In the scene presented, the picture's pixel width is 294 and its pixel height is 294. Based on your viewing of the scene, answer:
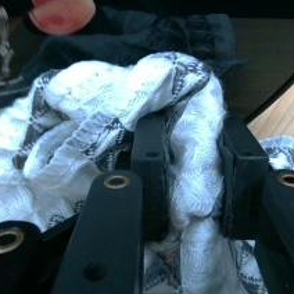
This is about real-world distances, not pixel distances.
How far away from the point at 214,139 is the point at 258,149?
0.014 metres

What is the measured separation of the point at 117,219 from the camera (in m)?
0.062

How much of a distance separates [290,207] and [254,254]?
1.03 inches

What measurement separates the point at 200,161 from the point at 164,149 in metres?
0.012

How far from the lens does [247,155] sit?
0.078m

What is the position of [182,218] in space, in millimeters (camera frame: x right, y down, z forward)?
(10, 19, 82)

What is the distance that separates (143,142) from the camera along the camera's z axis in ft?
0.273

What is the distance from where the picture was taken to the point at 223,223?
8.5 centimetres

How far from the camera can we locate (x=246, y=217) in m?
0.082

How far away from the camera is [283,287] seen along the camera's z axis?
0.063 m

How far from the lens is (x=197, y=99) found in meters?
0.093

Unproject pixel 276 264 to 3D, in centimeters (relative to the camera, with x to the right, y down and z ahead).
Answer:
(3.0, 2.7, 6.8)

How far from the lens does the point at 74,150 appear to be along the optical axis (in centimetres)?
9.1

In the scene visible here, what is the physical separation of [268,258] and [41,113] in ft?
0.252

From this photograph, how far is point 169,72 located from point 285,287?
0.205 feet

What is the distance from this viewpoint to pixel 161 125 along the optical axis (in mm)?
90

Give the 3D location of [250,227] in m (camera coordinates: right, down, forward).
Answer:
(0.029, 0.023, 0.084)

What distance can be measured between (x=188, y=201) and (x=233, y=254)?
0.077 feet
